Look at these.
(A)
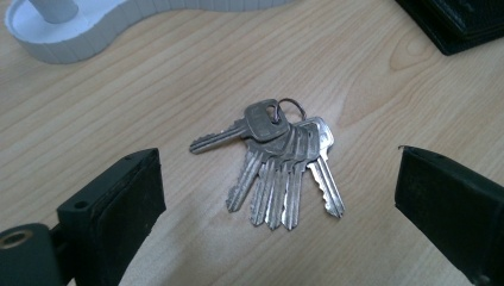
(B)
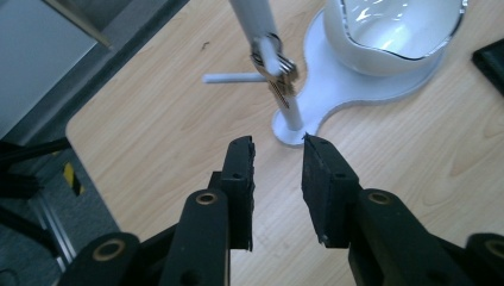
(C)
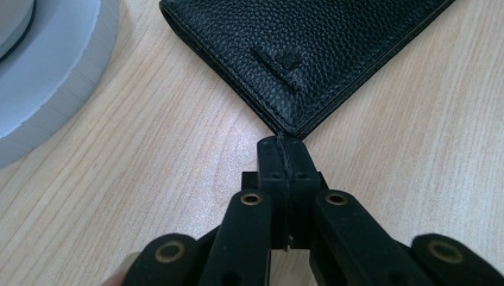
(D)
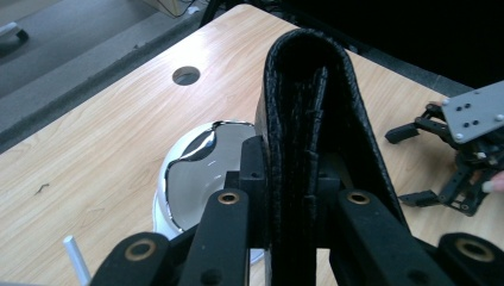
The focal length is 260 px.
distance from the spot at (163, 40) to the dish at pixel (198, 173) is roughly 146.7 cm
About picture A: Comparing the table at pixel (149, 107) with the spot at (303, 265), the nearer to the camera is the spot at (303, 265).
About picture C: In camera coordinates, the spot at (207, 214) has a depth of 10.9 cm.
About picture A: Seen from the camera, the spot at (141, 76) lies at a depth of 15.2 cm.
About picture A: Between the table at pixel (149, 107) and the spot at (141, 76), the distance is 2.3 cm.
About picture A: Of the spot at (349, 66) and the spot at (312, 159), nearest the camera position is the spot at (312, 159).
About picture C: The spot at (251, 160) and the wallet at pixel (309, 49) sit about 5.5 cm from each other.
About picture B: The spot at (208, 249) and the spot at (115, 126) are 43.0 cm apart.
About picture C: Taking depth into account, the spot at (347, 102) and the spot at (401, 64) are 3.5 cm apart.
